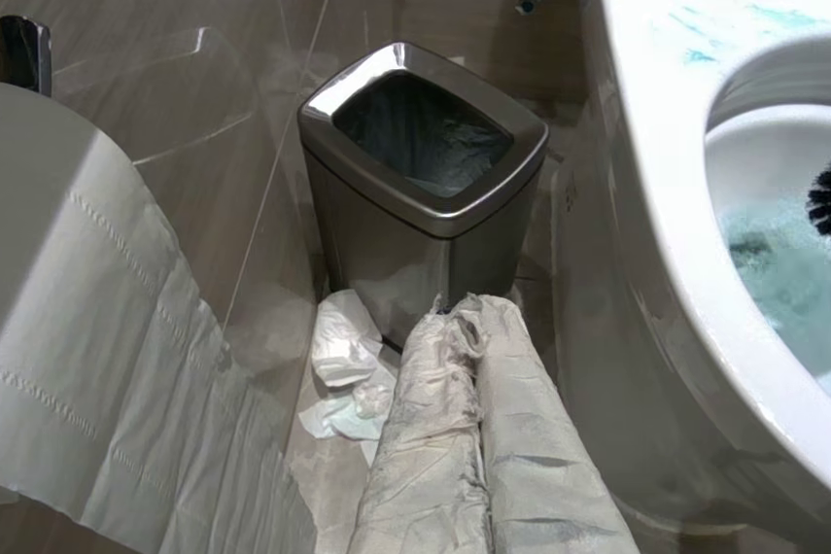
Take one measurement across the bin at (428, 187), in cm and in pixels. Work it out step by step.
True size ~ 24.8 cm
Edges: (316, 211), (540, 164)
Size in pixels = sqrt((540 - 316)**2 + (211 - 164)**2) = 229 px
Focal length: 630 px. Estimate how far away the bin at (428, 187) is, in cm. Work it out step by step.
Distance = focal length * true size / size in pixels = 630 * 24.8 / 229 = 68.2 cm
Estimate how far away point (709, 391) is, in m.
0.377
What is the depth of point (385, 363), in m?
0.817
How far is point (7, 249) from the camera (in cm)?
15.9
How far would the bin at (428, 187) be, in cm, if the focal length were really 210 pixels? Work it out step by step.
Distance = focal length * true size / size in pixels = 210 * 24.8 / 229 = 22.7 cm
